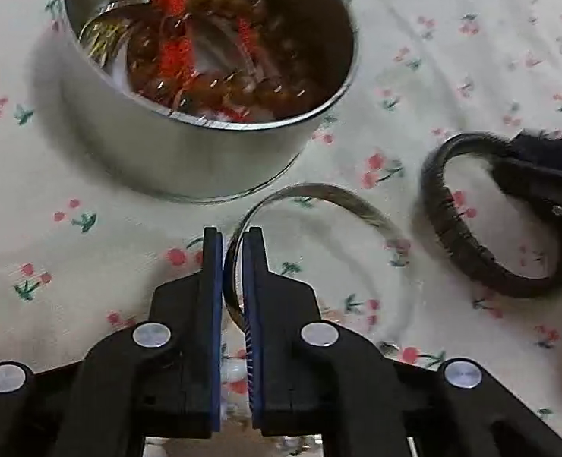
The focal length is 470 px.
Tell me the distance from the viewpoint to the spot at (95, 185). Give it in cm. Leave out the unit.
14.3
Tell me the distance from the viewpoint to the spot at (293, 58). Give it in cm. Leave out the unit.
17.6
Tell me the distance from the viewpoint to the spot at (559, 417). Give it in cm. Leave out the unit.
15.7
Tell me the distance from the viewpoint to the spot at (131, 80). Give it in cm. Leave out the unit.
15.0
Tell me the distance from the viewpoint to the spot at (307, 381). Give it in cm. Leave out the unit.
8.0
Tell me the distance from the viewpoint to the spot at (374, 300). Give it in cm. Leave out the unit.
16.6
